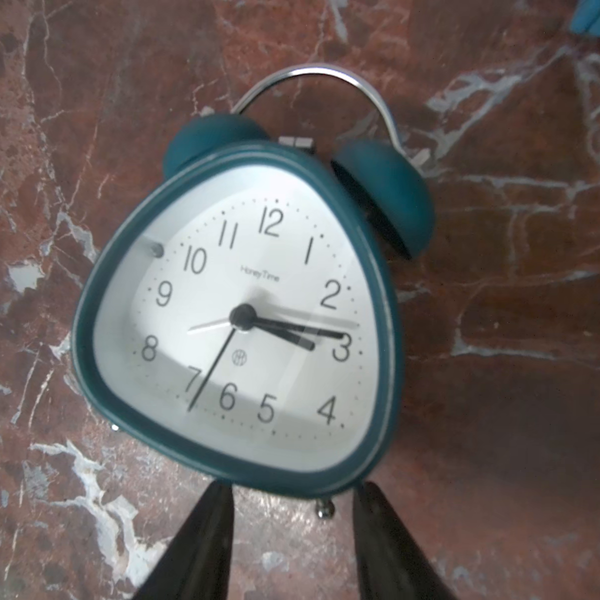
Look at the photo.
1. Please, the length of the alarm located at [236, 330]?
13.7 cm
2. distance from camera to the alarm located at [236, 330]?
8.8 cm
